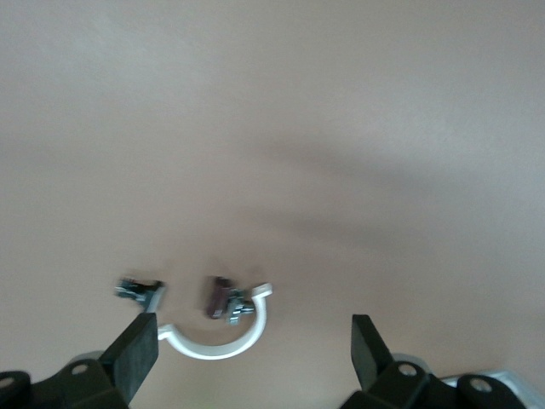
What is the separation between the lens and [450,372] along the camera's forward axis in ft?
2.127

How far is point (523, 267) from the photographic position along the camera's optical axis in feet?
1.934

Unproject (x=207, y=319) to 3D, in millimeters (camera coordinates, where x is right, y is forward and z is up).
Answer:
(-113, 546, -184)

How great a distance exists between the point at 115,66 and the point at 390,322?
0.592 metres

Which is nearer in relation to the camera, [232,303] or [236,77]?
[236,77]

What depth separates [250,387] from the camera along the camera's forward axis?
601mm

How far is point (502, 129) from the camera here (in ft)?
1.656

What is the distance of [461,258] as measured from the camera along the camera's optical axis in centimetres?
56.8

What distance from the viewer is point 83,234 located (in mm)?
479

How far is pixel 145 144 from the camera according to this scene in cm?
45.1

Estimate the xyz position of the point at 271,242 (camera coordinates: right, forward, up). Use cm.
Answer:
(-0.6, 51.7, -5.3)

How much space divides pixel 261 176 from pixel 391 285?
296 mm

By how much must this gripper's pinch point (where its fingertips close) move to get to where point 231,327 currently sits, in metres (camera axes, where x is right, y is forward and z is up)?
(-0.064, 0.392, -0.139)

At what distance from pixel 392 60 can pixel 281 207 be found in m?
0.259

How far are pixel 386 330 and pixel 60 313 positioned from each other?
0.547 m

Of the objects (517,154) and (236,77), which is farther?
(517,154)

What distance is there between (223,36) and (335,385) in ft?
2.033

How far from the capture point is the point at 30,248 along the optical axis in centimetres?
47.7

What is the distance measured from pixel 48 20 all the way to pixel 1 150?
0.587 feet

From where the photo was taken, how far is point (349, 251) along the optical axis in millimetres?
538

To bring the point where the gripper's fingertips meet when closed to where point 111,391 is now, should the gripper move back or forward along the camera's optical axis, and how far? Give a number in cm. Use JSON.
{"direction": "back", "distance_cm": 7.7}

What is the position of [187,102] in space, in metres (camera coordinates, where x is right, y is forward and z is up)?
(-0.117, 0.441, 0.141)

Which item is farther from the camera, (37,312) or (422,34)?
(37,312)

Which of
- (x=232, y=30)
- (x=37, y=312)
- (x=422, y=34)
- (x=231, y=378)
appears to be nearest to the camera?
(x=232, y=30)

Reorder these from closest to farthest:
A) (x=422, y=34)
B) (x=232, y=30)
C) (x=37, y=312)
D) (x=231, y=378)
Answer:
(x=232, y=30), (x=422, y=34), (x=37, y=312), (x=231, y=378)

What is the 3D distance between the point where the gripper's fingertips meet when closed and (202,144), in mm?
344

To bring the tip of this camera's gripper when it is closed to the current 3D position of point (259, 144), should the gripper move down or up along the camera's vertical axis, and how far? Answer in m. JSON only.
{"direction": "up", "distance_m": 0.153}
